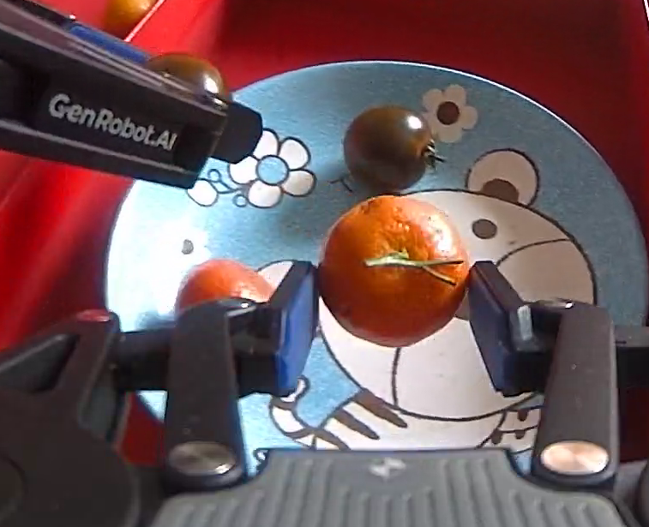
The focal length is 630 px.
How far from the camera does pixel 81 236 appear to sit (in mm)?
252

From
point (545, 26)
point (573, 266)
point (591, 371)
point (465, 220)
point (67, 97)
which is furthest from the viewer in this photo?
point (545, 26)

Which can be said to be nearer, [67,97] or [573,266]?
[67,97]

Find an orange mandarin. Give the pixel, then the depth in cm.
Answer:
(395, 271), 13.6 cm

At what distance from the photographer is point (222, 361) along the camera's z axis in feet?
0.276

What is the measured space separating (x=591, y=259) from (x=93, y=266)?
0.198 metres

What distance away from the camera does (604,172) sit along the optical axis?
0.239m

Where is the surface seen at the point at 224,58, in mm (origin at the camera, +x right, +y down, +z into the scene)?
(-54, -106, 323)

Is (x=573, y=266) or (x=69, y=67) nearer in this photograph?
(x=69, y=67)

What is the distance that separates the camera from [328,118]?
29.0cm

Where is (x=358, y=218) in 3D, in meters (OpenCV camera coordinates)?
(0.008, -0.010, 0.143)

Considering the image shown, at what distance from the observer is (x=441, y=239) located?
0.456 feet

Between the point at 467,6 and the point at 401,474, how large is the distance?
323 millimetres

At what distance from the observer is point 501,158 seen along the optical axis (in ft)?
0.902

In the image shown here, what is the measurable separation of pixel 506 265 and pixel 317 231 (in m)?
0.079

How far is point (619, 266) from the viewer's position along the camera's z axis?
0.222 metres

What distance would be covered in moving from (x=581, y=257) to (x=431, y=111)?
9.9cm

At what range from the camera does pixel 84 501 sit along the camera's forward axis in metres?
0.055
